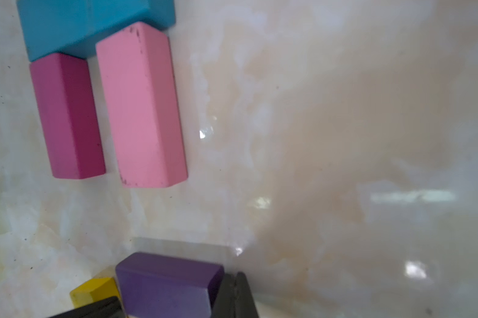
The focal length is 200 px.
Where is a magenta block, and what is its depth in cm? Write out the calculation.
Pixel: (67, 116)
Endpoints: (40, 121), (95, 110)
Span in pixels = sqrt((95 - 40)**2 + (121 - 110)**2) = 56 px
Physical span ~ 3.1 cm
Depth = focal length * physical span / span in pixels = 200 * 3.1 / 56 = 11.1 cm
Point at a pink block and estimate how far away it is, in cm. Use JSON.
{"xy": [141, 106], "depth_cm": 8.2}
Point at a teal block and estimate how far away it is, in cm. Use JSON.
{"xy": [84, 22], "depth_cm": 8.9}
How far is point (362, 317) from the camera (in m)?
0.077
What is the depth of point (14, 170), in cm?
17.2
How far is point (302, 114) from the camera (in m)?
0.073
